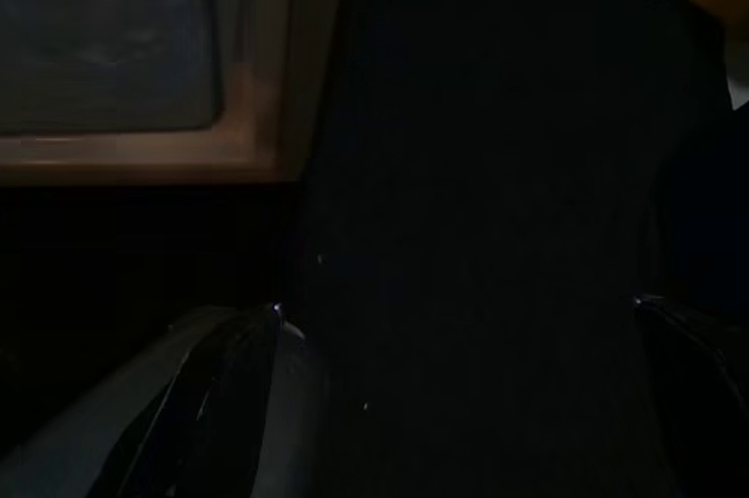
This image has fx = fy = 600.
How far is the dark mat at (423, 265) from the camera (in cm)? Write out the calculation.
Real size ≈ 24.9 cm
Opposite edges: (293, 250), (639, 291)
Size in the image = √((639 − 293)² + (291 − 250)²) = 348 px
Depth = focal length × real size ÷ size in the image = 600 × 24.9 ÷ 348 = 42.9 cm
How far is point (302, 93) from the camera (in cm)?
27.0
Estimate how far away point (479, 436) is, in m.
0.377
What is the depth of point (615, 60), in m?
0.494
